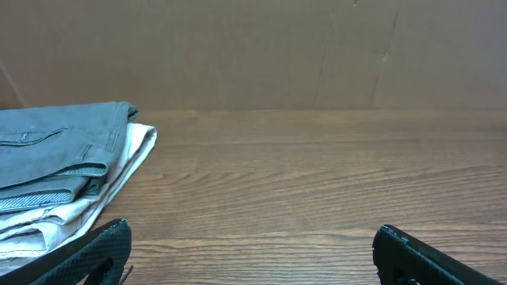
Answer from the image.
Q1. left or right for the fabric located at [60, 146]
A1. left

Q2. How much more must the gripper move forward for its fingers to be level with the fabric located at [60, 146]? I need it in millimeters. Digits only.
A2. 204

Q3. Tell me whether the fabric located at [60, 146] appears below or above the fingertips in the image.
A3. above

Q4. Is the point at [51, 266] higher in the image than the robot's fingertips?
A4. no

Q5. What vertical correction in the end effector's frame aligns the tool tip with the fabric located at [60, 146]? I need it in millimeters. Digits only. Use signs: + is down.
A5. 68

